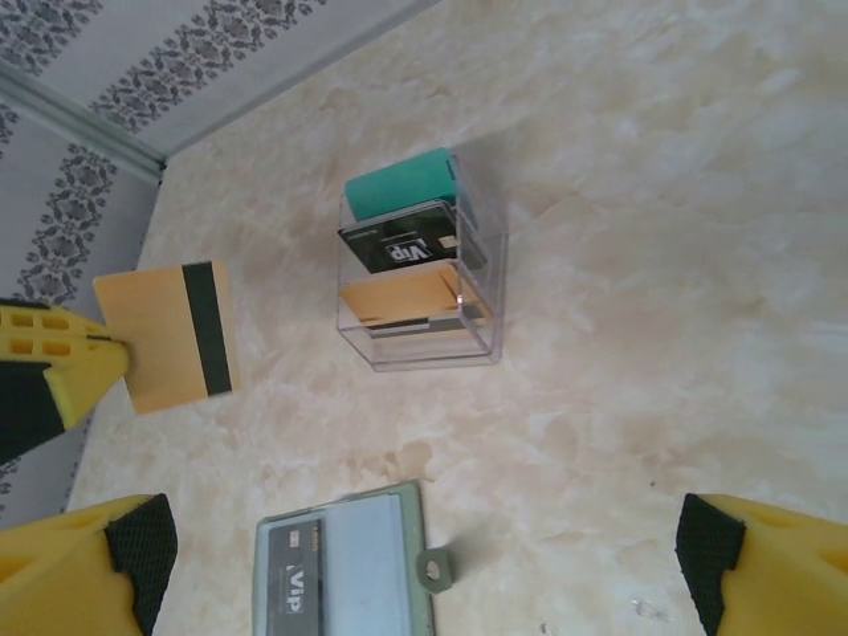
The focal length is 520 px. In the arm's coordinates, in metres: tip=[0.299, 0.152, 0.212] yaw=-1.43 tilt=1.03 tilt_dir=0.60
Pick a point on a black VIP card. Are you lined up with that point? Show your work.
Black VIP card: at (296, 603)
Going straight down, the gripper lands at: (685, 542)
Offset right in the picture ≈ -0.253 m
Offset up in the picture ≈ -0.033 m
Picture right, in the arm's axes = (cos(yaw), sin(yaw)) = (cos(-1.43), sin(-1.43)) = (0.140, -0.990)
Picture up, in the arm's axes = (-sin(yaw), cos(yaw)) = (0.990, 0.140)
Move = offset right × picture right + offset up × picture up = -0.253 × (0.140, -0.990) + (-0.033) × (0.990, 0.140) = (-0.068, 0.246) m
New position = tip + move = (0.299, 0.152) + (-0.068, 0.246) = (0.231, 0.398) m
Length of the move = √((-0.068)² + 0.246²) = 0.255 m
Lined up (within 0.02 m)? 0.255 ≥ 0.02, so no
